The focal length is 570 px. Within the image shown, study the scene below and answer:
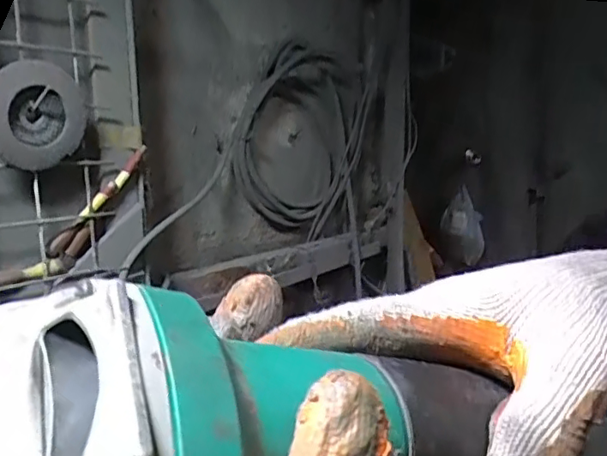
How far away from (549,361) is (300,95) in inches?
30.54

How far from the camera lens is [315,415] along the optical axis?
0.472 ft

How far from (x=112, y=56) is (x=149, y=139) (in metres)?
0.152

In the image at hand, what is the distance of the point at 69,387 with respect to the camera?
0.129 metres

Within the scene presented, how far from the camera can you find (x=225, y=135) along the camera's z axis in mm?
821

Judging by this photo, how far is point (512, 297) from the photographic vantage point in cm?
22.1

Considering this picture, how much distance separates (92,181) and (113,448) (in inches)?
19.54

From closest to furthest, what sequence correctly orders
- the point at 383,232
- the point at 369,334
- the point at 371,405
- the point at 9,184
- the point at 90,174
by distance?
the point at 371,405, the point at 369,334, the point at 9,184, the point at 90,174, the point at 383,232

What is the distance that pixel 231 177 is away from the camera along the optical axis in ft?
2.743

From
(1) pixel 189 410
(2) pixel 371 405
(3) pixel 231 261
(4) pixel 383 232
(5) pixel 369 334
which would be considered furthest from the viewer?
(4) pixel 383 232

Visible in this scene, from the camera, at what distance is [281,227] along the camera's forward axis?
2.962 feet

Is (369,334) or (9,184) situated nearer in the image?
(369,334)

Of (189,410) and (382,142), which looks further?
(382,142)

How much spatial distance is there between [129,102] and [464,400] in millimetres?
500

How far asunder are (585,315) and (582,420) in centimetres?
4.1

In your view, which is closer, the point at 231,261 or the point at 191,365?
the point at 191,365

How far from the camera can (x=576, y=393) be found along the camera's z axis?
19.3 centimetres

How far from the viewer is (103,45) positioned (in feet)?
1.898

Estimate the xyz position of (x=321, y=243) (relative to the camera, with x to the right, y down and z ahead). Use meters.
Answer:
(0.029, 0.024, 0.926)

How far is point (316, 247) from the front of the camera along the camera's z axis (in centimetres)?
92.0

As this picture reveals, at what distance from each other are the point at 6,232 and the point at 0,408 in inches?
17.51

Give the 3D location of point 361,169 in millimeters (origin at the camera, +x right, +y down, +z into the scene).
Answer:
(110, -112, 1083)

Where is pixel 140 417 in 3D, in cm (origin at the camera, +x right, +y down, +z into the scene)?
(-3.3, 3.9, 11.6)
